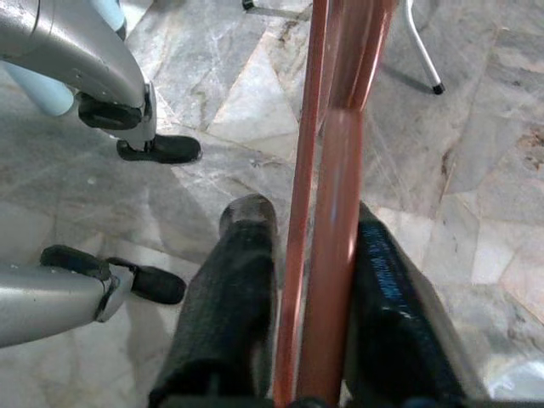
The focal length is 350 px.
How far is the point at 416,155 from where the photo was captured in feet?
2.839

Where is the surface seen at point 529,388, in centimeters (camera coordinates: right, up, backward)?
(57.5, -41.8, -76.7)

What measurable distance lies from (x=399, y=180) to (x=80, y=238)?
0.750m

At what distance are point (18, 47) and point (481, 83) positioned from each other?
1039 millimetres

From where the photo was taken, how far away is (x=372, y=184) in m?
0.835

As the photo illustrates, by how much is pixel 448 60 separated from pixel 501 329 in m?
0.702

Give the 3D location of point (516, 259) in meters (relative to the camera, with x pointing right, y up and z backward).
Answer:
(0.599, -0.144, -0.838)

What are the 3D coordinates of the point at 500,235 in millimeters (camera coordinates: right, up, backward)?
(565, -87, -846)

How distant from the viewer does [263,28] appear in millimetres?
910

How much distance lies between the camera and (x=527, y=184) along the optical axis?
34.93 inches

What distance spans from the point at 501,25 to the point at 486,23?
44 mm

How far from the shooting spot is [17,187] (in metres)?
0.768

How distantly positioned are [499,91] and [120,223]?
3.408 feet

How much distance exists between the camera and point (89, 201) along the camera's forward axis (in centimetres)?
76.7

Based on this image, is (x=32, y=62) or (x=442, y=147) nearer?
(x=32, y=62)

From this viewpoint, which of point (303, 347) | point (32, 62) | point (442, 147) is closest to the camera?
point (303, 347)

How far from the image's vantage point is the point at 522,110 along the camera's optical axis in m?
0.935

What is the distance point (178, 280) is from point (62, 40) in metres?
0.514

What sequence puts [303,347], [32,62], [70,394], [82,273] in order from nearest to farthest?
[303,347] < [32,62] < [82,273] < [70,394]

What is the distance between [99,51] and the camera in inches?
14.44

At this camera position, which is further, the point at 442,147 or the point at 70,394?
the point at 442,147

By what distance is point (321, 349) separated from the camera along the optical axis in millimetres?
63
